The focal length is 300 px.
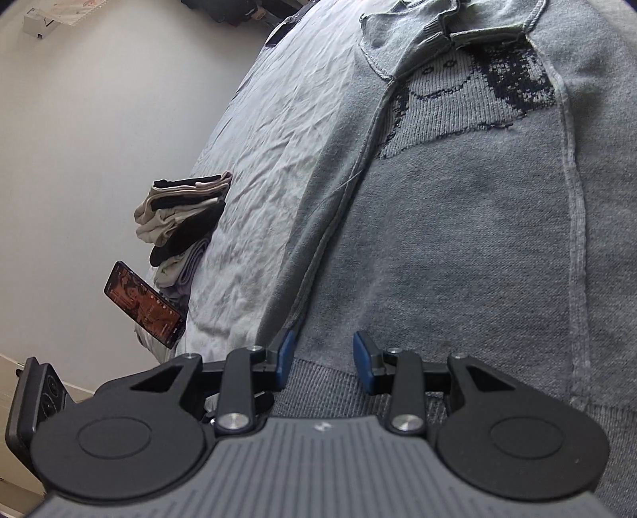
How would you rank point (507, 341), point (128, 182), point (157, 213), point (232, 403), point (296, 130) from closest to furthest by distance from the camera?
point (232, 403) < point (507, 341) < point (296, 130) < point (157, 213) < point (128, 182)

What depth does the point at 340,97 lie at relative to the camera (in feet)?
1.070

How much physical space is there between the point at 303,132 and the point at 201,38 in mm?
2181

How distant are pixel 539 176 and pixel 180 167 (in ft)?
6.127

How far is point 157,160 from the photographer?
1.512 metres

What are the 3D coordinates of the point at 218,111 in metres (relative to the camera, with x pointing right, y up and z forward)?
(-0.703, 1.052, 1.761)

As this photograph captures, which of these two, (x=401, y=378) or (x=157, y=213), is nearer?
(x=401, y=378)

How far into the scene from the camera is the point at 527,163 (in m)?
0.126

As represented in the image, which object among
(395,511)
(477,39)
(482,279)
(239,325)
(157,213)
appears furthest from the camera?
(157,213)

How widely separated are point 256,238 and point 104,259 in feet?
4.857

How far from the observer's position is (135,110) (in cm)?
139.7

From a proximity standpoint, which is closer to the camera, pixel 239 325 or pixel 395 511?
pixel 395 511

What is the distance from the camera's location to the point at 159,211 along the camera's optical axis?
0.466 meters

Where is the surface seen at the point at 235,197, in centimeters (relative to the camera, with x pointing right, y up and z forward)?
(-14.0, 11.0, 46.6)

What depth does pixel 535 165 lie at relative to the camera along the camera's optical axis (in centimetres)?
12.1

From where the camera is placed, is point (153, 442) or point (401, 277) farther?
point (401, 277)

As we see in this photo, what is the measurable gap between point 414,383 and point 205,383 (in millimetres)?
66

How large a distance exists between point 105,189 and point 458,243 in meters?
1.791

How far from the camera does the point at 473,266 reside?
135mm

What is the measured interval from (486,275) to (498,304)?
0.054 feet

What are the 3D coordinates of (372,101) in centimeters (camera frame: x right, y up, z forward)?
(4.9, 15.3, 24.8)

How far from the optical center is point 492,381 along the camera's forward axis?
69mm

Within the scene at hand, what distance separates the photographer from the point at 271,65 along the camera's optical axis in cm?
90.8
